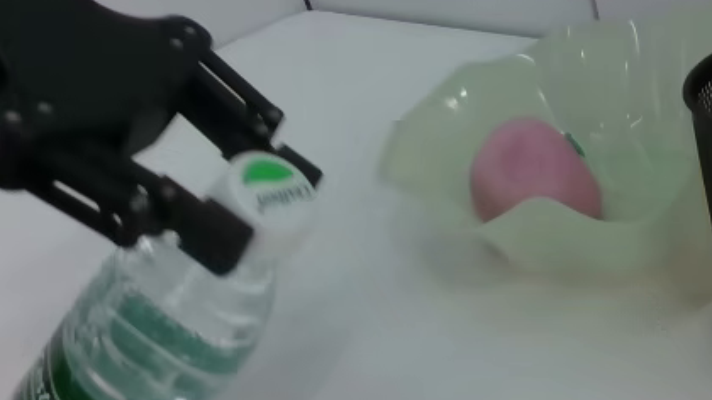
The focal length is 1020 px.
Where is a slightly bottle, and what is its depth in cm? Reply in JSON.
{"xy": [158, 333], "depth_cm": 32.5}
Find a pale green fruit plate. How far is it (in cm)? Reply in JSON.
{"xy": [602, 82], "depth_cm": 56.5}
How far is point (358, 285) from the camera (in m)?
0.51
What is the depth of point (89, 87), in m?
0.31
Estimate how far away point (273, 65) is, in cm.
88.2
